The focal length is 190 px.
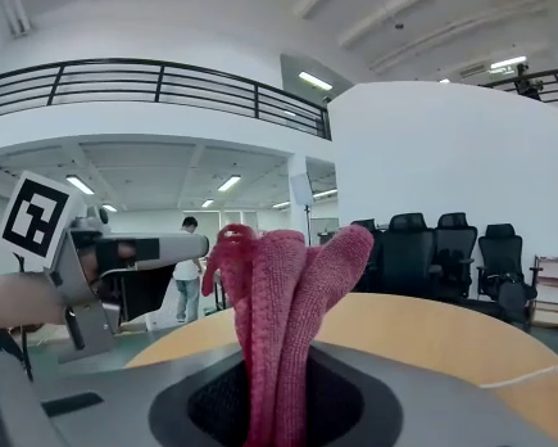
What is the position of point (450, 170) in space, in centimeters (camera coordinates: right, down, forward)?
(229.3, -76.9, 209.0)

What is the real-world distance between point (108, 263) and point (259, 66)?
4.60m

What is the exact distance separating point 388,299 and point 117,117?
3371mm

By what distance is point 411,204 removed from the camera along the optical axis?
2565mm

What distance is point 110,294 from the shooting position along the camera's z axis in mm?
136

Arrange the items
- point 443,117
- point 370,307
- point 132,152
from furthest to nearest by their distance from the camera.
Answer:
point 132,152 > point 443,117 > point 370,307

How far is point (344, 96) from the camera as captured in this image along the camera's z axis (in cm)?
354.2

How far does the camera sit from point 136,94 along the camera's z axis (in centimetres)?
227.0

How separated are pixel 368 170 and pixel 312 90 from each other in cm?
350.2

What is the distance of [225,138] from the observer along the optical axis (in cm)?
280.7

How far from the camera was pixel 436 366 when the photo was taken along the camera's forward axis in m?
0.27

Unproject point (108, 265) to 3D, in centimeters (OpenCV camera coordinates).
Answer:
(-14.3, 3.2, 12.9)

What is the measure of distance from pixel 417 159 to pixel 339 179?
1519 millimetres

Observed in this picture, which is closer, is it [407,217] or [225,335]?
[225,335]

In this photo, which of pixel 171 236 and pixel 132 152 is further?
pixel 132 152

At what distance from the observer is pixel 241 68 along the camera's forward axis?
320.6cm

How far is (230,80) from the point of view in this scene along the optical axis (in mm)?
3017

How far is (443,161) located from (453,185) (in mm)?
368

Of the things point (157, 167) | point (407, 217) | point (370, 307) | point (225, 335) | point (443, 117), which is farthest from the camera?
point (157, 167)

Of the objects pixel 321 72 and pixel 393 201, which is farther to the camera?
pixel 321 72

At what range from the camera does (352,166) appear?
11.407 ft

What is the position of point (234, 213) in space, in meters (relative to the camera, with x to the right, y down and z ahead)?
(-1.601, -0.353, 6.839)

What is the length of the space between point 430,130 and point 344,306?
9.884 feet
